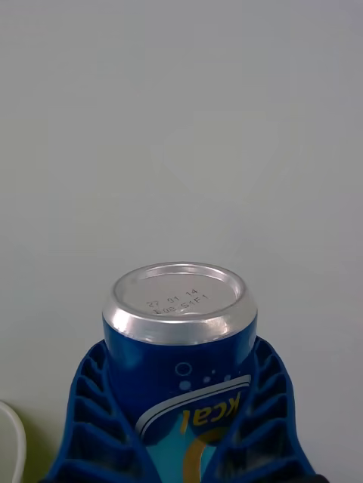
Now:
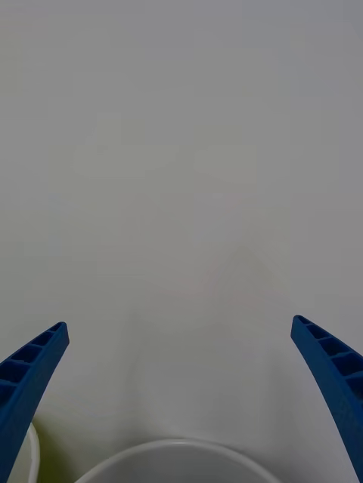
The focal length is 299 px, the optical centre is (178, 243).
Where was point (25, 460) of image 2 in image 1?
[11, 456]
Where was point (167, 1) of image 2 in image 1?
out of view
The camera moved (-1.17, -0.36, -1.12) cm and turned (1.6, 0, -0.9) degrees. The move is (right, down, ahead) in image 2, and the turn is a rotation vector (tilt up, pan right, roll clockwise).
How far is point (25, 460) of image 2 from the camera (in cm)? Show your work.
Same point in image 1: (11, 456)
Lens distortion: too large to triangulate
Depth by eye ~ 26.4 cm
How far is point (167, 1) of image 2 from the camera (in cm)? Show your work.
Same point in image 1: out of view, so can't triangulate
Depth by eye ~ 23.0 cm
